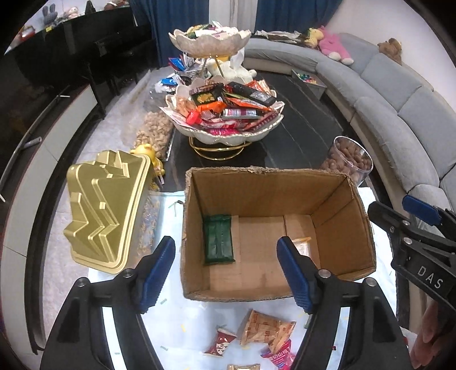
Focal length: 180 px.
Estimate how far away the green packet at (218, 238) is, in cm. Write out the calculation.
Actual span: about 8.6 cm
Endpoints: (216, 214), (220, 263)
Span in pixels = sqrt((220 - 216)^2 + (263 - 214)^2) = 49 px
Depth = focal length * actual span / span in pixels = 180 * 8.6 / 49 = 31.6 cm
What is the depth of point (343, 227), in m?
0.227
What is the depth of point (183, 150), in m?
0.429
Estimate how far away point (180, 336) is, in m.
0.218
